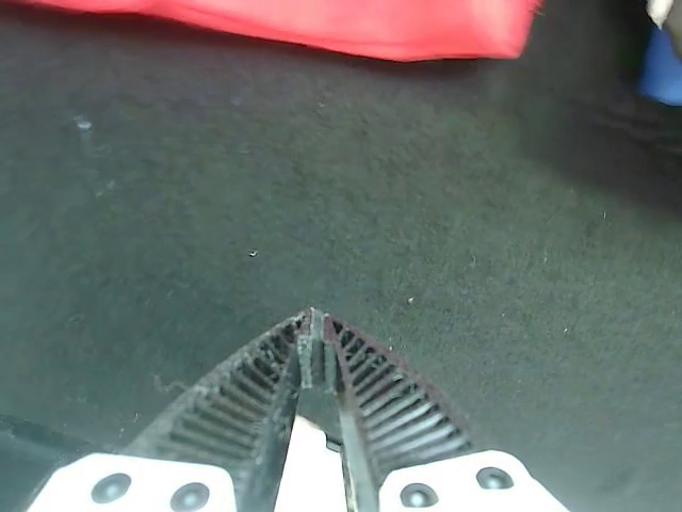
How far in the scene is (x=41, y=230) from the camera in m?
0.230

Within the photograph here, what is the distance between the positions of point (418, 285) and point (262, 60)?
0.430 ft

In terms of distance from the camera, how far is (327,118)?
0.230 metres

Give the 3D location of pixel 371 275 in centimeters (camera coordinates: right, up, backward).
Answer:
(1.8, -1.4, -24.1)

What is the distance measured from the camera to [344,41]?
0.719ft

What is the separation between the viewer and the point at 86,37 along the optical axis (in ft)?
0.723

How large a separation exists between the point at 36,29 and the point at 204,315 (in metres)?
0.151

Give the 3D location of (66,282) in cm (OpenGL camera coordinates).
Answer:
(-12.9, -1.6, -23.4)

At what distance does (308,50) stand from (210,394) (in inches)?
7.04

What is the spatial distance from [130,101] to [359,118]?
10.7 cm

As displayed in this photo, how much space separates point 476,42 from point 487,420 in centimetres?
18.6

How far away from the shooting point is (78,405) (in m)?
0.242

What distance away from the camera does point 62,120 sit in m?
0.224

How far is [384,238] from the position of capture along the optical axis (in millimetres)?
239

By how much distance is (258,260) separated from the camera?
0.778 ft

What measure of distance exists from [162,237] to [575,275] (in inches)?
8.13

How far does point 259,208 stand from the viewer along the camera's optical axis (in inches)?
9.21

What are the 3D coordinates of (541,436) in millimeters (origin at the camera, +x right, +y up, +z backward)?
(109, -99, -257)
